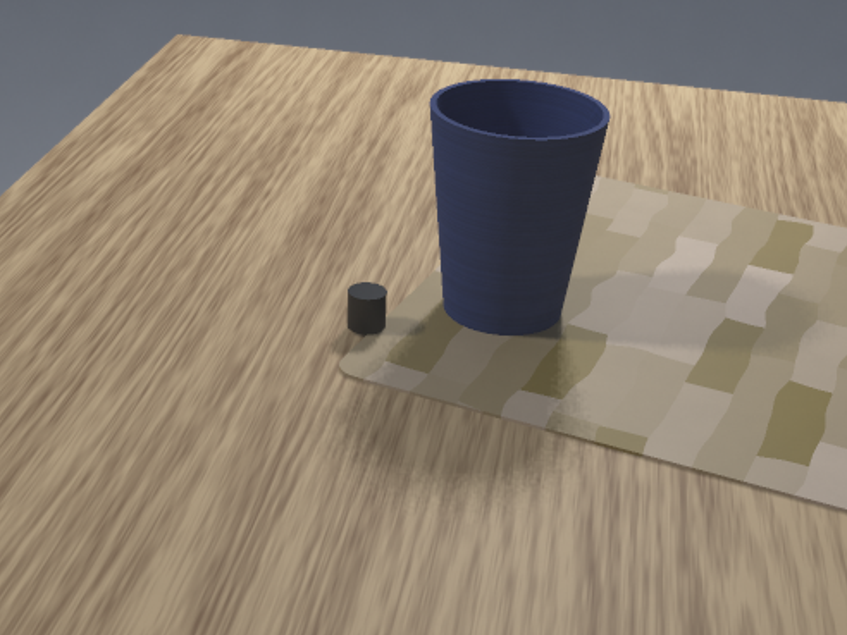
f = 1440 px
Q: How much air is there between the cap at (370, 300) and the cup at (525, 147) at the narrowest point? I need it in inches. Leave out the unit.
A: 1.2
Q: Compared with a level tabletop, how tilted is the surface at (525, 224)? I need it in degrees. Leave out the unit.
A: 83
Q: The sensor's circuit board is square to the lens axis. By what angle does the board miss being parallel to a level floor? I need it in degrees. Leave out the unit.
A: 62
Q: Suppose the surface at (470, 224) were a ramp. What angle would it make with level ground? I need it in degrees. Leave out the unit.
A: 83
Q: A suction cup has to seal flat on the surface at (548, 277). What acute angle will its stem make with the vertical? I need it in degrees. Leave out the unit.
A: 83
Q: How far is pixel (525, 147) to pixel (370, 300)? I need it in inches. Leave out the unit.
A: 4.1
